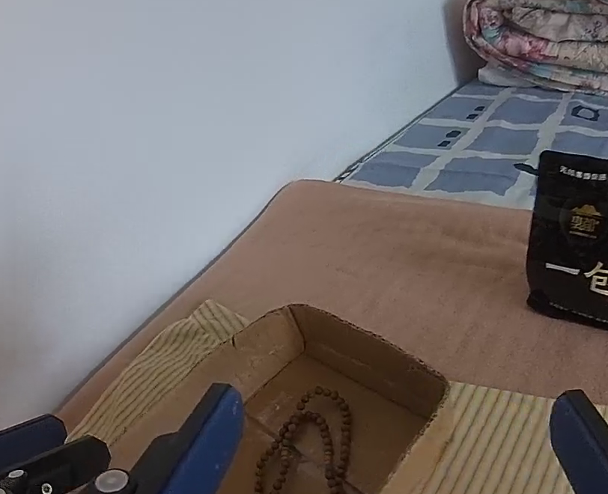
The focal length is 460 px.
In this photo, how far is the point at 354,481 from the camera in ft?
0.962

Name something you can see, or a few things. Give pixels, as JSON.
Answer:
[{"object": "open cardboard box", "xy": [433, 403]}]

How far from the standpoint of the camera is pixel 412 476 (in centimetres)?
26.5

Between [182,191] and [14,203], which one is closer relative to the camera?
[14,203]

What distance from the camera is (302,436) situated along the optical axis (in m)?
0.335

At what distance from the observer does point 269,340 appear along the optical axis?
0.386 metres

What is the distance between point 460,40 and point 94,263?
40.33 inches

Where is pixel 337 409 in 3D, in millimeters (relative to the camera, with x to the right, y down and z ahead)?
(24, 128, 349)

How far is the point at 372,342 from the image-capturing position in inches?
12.90

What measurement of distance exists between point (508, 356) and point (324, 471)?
181mm

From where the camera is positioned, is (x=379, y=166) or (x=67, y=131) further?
(x=379, y=166)

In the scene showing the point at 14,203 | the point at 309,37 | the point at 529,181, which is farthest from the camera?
the point at 309,37

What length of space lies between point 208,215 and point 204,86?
166mm

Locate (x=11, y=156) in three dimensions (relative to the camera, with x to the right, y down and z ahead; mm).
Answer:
(-295, -90, 384)

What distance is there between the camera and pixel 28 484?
0.455ft

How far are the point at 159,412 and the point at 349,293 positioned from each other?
0.769ft

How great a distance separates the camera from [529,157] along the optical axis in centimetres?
66.0

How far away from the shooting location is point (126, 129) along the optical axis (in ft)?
1.584
